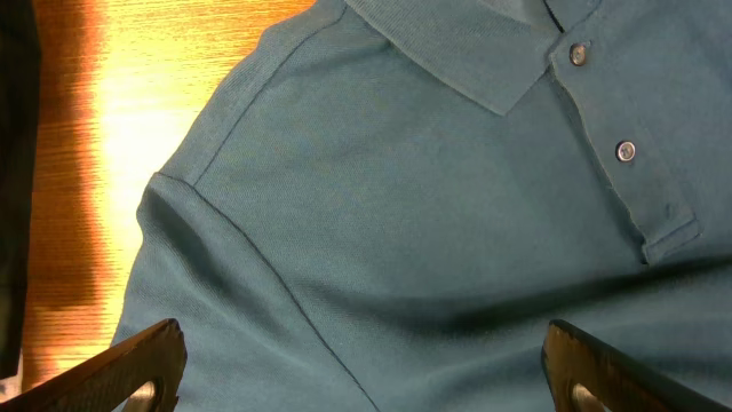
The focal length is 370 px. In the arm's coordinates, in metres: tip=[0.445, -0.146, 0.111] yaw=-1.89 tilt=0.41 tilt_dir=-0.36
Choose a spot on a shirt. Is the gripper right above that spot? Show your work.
Shirt: pixel (407, 204)
Going straight down, the gripper lands at: (360, 259)
Error right in the picture ≈ 0.025 m
Error up in the picture ≈ 0.030 m
Picture right, in the arm's axes = (cos(yaw), sin(yaw)) = (cos(-1.89), sin(-1.89)) = (-0.314, -0.949)
Picture up, in the arm's axes = (-sin(yaw), cos(yaw)) = (0.949, -0.314)
Move = error right × picture right + error up × picture up = 0.025 × (-0.314, -0.949) + 0.030 × (0.949, -0.314) = (0.021, -0.033) m
New position = tip + move = (0.445, -0.146) + (0.021, -0.033) = (0.466, -0.179) m
Length of the move = √(0.021² + (-0.033)²) = 0.039 m
Lined up (within 0.02 m)? 0.039 ≥ 0.02, so no
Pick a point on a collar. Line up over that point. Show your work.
Collar: pixel (478, 41)
Going straight down, the gripper lands at: (360, 259)
Error right in the picture ≈ 0.058 m
Error up in the picture ≈ 0.113 m
Picture right, in the arm's axes = (cos(yaw), sin(yaw)) = (cos(-1.89), sin(-1.89)) = (-0.314, -0.949)
Picture up, in the arm's axes = (-sin(yaw), cos(yaw)) = (0.949, -0.314)
Move = error right × picture right + error up × picture up = 0.058 × (-0.314, -0.949) + 0.113 × (0.949, -0.314) = (0.089, -0.091) m
New position = tip + move = (0.445, -0.146) + (0.089, -0.091) = (0.534, -0.237) m
Length of the move = √(0.089² + (-0.091)²) = 0.127 m
Lined up before moving (within 0.02 m)? 0.127 ≥ 0.02, so no
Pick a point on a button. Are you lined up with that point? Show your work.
Button: pixel (626, 148)
Going straight down, the gripper lands at: (360, 259)
Error right in the picture ≈ 0.134 m
Error up in the picture ≈ 0.061 m
Picture right, in the arm's axes = (cos(yaw), sin(yaw)) = (cos(-1.89), sin(-1.89)) = (-0.314, -0.949)
Picture up, in the arm's axes = (-sin(yaw), cos(yaw)) = (0.949, -0.314)
Move = error right × picture right + error up × picture up = 0.134 × (-0.314, -0.949) + 0.061 × (0.949, -0.314) = (0.016, -0.146) m
New position = tip + move = (0.445, -0.146) + (0.016, -0.146) = (0.461, -0.292) m
Length of the move = √(0.016² + (-0.146)²) = 0.147 m
Lined up (within 0.02 m)? 0.147 ≥ 0.02, so no
